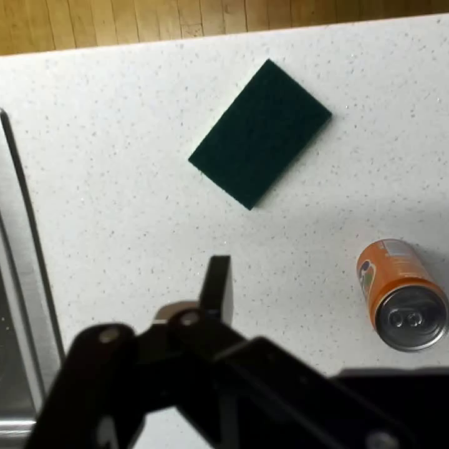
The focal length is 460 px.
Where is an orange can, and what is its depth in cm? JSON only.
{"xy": [405, 298], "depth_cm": 32.3}
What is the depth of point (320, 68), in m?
0.39
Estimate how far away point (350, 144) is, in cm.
40.0
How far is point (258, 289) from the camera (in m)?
0.44
